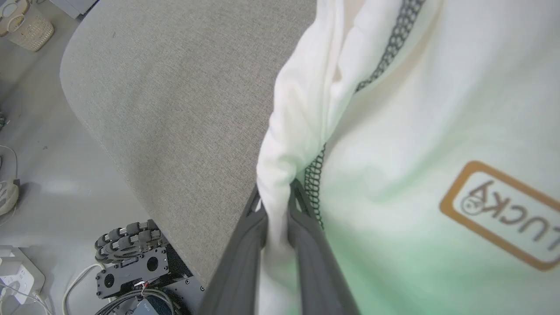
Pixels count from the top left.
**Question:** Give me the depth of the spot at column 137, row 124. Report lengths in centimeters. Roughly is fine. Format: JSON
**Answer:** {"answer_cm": 23}

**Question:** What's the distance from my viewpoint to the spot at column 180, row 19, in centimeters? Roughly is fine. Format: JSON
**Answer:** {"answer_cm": 25}

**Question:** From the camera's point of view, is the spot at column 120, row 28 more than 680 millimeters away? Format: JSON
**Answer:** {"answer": false}

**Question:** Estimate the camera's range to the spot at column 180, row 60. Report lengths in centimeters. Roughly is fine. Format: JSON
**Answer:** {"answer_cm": 22}

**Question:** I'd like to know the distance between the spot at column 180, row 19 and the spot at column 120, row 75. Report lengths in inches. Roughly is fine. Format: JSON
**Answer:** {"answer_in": 4}

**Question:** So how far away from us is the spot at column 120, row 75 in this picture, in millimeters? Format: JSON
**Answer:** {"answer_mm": 262}

